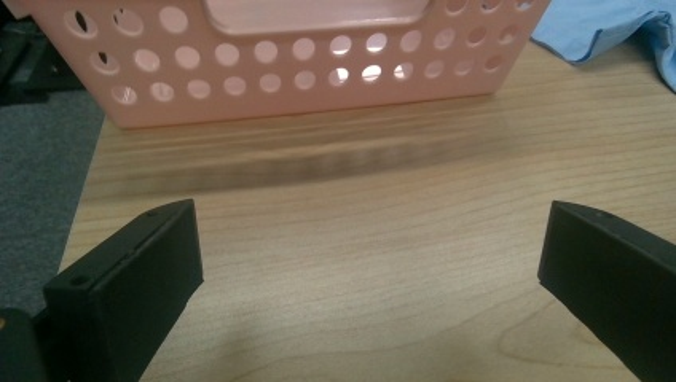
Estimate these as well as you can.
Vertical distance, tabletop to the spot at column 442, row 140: 0.000 m
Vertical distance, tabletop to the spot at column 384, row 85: 0.016 m
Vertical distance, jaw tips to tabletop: 0.024 m
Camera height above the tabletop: 0.121 m
